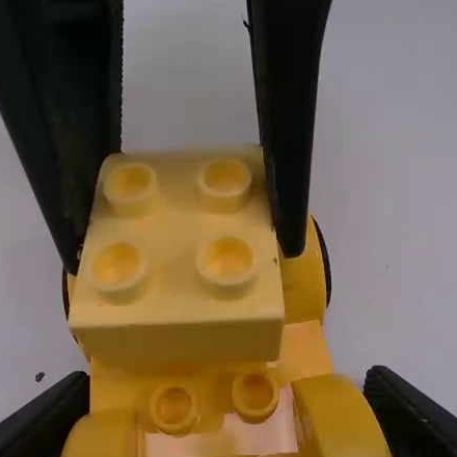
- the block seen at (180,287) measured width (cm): 3.1
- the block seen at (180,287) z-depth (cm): 6.2
